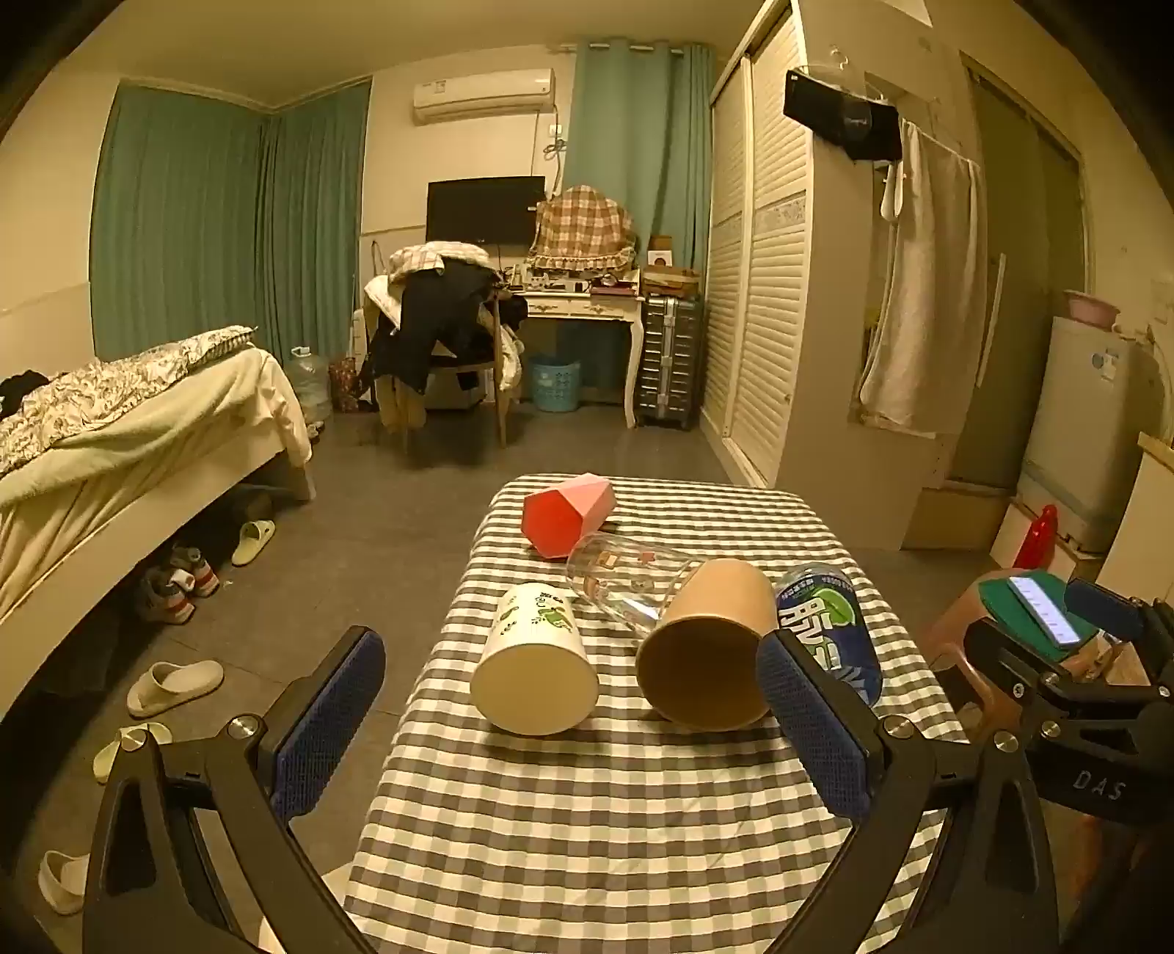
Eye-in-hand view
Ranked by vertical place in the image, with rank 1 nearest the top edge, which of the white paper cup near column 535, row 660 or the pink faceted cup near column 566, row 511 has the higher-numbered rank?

the white paper cup

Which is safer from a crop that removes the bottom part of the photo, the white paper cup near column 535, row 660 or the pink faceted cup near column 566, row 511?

the pink faceted cup

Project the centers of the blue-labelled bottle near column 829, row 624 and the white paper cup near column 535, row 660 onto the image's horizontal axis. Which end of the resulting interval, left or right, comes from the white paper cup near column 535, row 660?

left

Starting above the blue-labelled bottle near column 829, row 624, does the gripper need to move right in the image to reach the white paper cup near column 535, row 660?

no

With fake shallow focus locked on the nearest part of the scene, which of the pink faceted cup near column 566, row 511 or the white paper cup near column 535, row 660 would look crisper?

the white paper cup

